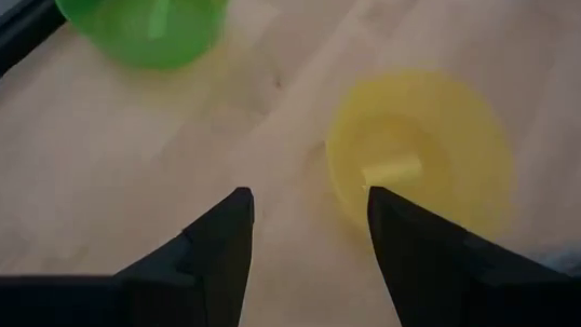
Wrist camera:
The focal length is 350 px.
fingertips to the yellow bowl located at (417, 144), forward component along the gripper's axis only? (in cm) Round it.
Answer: 15
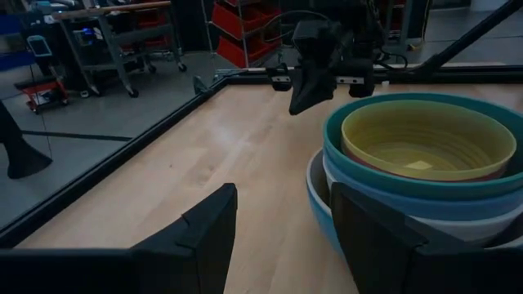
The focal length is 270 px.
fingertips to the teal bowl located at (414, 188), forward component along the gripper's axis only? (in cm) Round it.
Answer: 5
